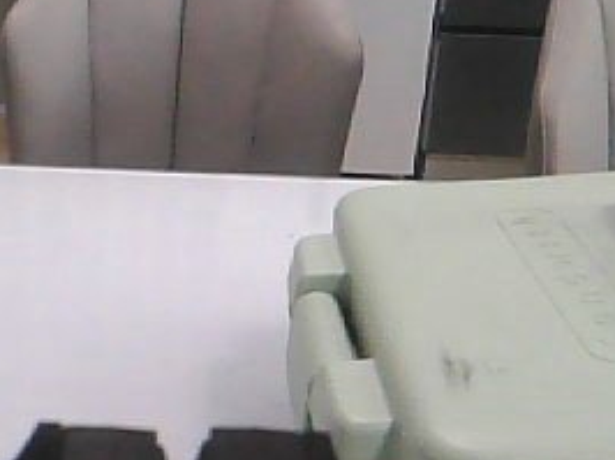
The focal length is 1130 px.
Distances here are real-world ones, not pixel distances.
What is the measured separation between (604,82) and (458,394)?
1.088m

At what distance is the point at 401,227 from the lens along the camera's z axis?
0.518 meters

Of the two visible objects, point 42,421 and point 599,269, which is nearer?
point 599,269

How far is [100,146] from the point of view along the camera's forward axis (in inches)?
64.41

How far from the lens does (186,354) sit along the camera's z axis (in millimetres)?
617

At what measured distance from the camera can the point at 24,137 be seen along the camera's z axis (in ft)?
5.050

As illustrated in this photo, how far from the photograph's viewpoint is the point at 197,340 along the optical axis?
0.635 m

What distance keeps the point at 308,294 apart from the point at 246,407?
0.096 m

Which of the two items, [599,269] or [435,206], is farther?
[435,206]

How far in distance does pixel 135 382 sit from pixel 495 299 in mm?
217

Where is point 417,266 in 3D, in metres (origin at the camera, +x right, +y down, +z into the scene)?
(0.045, 0.015, 0.477)

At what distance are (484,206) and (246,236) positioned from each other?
0.974 ft

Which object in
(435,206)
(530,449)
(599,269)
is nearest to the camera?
(530,449)

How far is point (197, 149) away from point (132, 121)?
10.3 cm

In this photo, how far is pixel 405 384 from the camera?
15.47 inches

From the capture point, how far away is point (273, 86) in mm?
1599

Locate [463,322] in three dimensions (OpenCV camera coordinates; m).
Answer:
(0.057, 0.034, 0.426)

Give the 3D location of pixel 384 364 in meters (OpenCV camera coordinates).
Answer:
(0.028, 0.048, 0.414)

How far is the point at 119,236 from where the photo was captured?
78.5 centimetres

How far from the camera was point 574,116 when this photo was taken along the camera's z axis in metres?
1.348

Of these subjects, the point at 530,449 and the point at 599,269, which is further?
the point at 599,269

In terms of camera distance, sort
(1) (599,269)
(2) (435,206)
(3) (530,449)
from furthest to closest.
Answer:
(2) (435,206), (1) (599,269), (3) (530,449)

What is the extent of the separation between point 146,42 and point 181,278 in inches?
37.94
